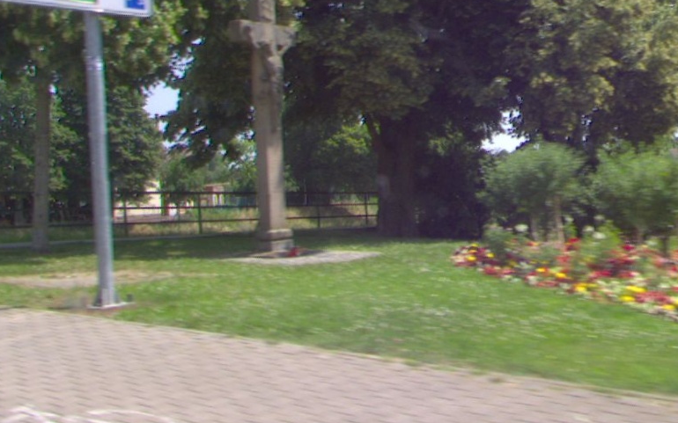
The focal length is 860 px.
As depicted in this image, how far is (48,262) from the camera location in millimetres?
12825

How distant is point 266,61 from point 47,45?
3.32m

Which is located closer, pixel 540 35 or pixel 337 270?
pixel 337 270

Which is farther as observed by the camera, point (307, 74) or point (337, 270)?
point (307, 74)

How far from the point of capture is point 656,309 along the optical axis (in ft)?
23.7

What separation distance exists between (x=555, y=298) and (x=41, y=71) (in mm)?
8711

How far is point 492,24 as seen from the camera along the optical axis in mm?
17524

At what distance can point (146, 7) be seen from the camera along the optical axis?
9.11 meters

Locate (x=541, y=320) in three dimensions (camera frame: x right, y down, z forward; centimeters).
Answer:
(164, 86, 686)

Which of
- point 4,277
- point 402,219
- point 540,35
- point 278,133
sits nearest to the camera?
point 4,277

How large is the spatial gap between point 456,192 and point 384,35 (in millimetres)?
6872

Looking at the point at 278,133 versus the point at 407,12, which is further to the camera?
the point at 407,12

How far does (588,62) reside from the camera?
660 inches

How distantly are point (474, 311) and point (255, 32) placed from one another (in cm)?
784

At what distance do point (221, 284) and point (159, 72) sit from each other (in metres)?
5.83

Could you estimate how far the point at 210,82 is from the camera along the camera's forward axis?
17.7 meters

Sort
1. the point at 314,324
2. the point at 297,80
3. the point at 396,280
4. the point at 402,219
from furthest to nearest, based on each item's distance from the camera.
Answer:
the point at 402,219 → the point at 297,80 → the point at 396,280 → the point at 314,324

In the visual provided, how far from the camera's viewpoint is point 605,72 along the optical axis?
20308mm

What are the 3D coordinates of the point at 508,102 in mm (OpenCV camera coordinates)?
(3662, -2271, 18334)

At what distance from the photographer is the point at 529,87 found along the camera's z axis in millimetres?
17601

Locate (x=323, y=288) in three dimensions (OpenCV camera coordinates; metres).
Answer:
(-0.12, 0.77, 9.23)

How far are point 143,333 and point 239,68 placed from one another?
9.76 m

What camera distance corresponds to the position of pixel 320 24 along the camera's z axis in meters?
19.2
